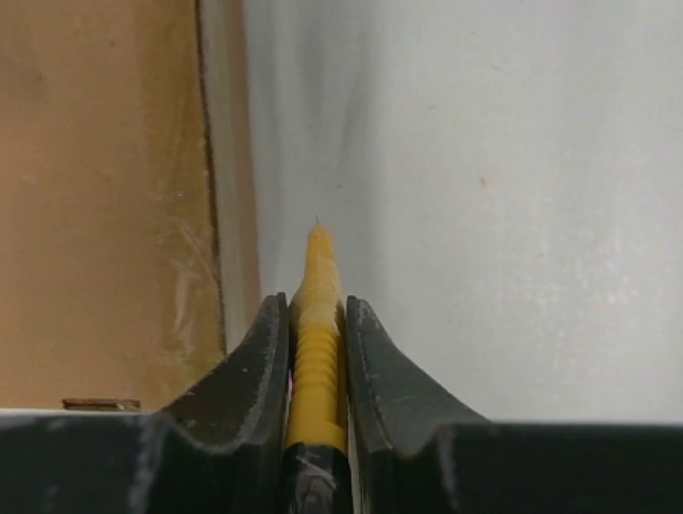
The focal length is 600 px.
Distance from camera: which is greater, the yellow knife at (317, 348) or the surface at (196, 58)?
(a) the surface at (196, 58) (b) the yellow knife at (317, 348)

a

The surface at (196, 58) is how far from the yellow knife at (317, 348)?
(a) 201 millimeters (b) 61 millimeters (c) 111 millimeters

c

Does the box at (83, 149) fall at a range of less than 100 millimeters from the camera?
(a) No (b) Yes

a

Is the surface at (226, 263) set back farther from the camera than the surface at (555, 343)?
(a) No (b) Yes

a

Which sits further from the lens, the surface at (142, 118) or the surface at (526, 74)?
(a) the surface at (526, 74) (b) the surface at (142, 118)

a

